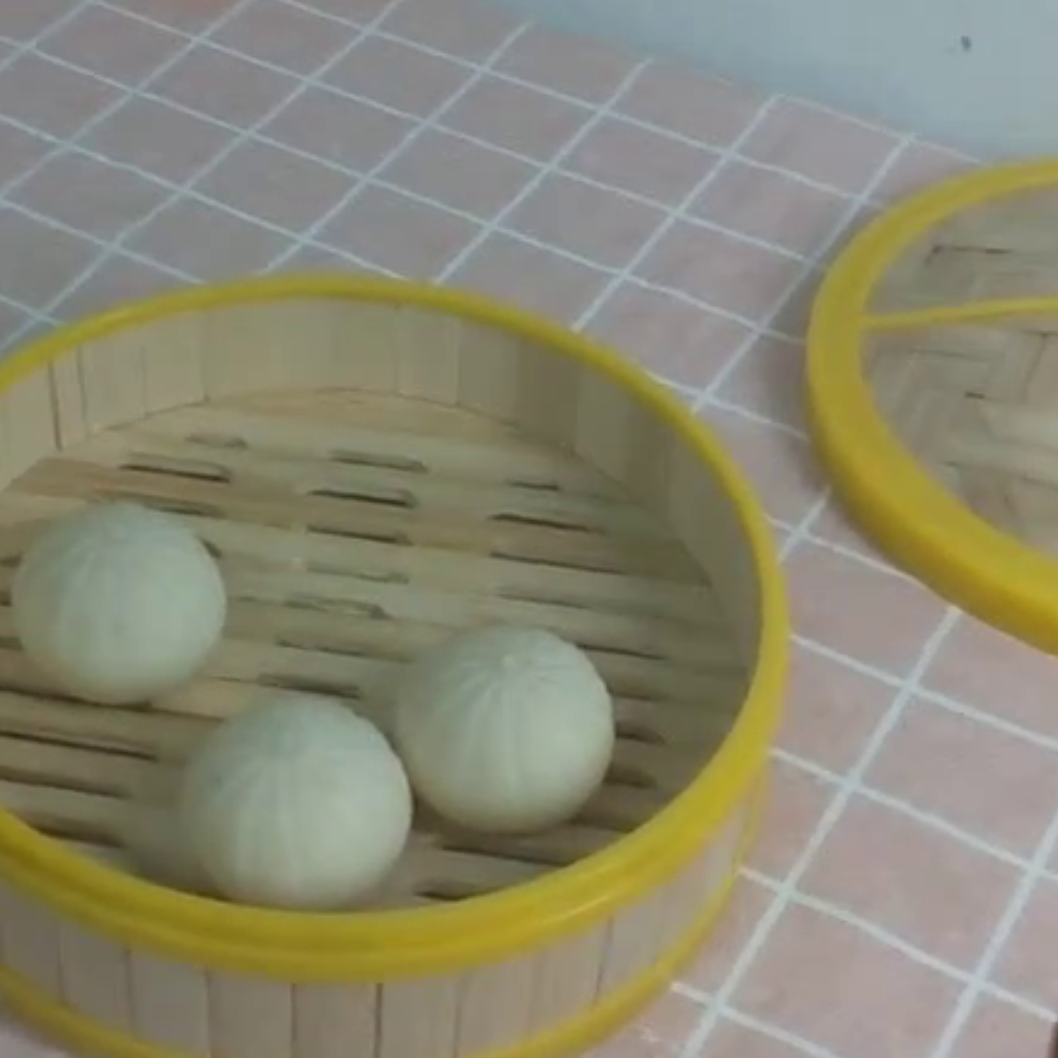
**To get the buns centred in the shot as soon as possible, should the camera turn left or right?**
left

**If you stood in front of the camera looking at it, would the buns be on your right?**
yes

